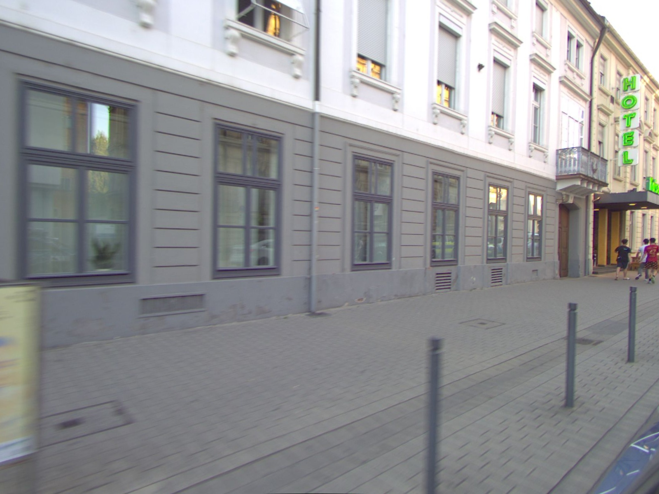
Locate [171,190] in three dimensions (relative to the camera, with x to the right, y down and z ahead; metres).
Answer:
(-2.38, -0.82, 6.05)

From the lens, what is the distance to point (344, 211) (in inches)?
341

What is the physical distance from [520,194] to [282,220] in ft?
33.3

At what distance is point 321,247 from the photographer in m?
8.22

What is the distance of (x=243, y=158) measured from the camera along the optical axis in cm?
760

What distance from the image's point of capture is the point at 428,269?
1070 centimetres

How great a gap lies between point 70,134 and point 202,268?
100.0 inches

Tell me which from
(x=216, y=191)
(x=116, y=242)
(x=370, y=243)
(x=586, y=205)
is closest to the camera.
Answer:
(x=116, y=242)

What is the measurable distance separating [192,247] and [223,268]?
65 cm

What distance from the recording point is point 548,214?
1606 centimetres

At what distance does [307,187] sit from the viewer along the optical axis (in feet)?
25.8

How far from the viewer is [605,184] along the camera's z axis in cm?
1837

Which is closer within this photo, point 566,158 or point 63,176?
point 63,176

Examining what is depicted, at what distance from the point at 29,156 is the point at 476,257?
11156 millimetres

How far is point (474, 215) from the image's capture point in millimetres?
12256

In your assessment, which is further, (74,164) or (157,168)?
(157,168)

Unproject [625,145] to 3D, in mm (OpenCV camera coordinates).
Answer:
(14999, -4966, 21259)

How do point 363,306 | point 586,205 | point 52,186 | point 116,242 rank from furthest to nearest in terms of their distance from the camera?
point 586,205
point 363,306
point 116,242
point 52,186

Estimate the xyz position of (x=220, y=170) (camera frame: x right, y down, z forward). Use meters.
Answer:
(-1.79, -1.20, 6.62)

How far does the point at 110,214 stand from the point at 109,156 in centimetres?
98

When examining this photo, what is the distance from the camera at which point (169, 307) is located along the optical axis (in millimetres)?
6127

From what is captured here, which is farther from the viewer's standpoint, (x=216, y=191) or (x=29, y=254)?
(x=216, y=191)

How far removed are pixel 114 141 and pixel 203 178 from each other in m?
1.39
